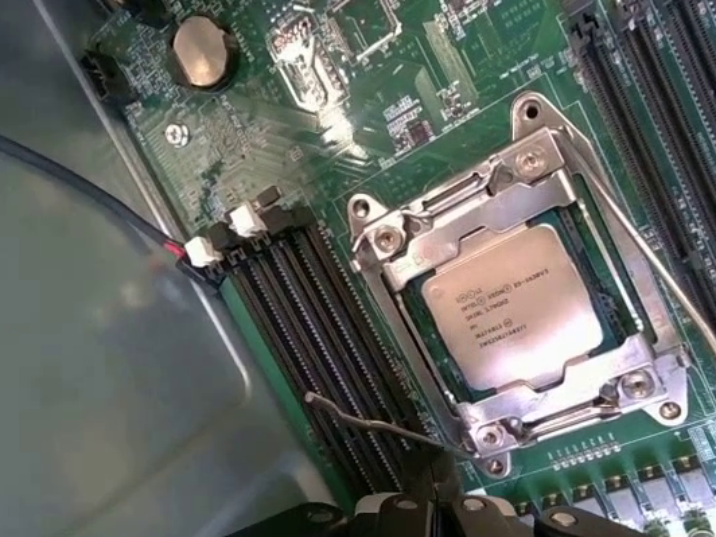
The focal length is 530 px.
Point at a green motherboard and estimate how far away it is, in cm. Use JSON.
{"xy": [265, 135], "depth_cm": 17.0}
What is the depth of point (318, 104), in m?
0.162
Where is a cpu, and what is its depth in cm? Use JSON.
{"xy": [526, 322], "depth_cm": 15.3}
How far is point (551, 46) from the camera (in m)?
0.139
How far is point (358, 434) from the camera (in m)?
0.185
